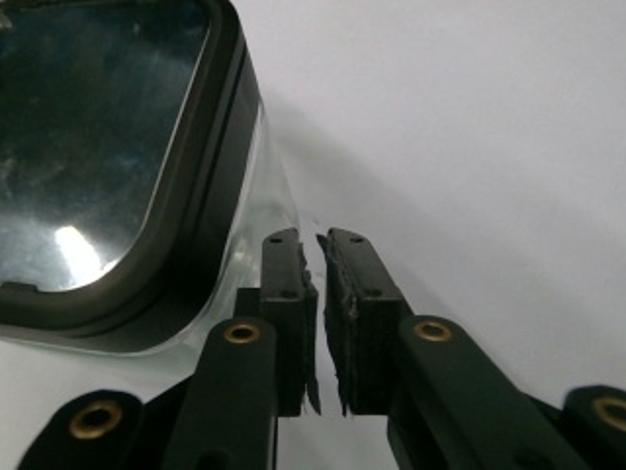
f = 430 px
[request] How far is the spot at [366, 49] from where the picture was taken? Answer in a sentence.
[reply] The spot at [366, 49] sits 7.6 inches from the camera.
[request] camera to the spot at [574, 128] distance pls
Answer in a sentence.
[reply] The range from the camera to the spot at [574, 128] is 6.4 inches.
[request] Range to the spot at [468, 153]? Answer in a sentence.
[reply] Relative to the camera, the spot at [468, 153] sits at a depth of 6.5 inches.
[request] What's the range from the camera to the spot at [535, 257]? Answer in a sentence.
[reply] The distance from the camera to the spot at [535, 257] is 5.7 inches.
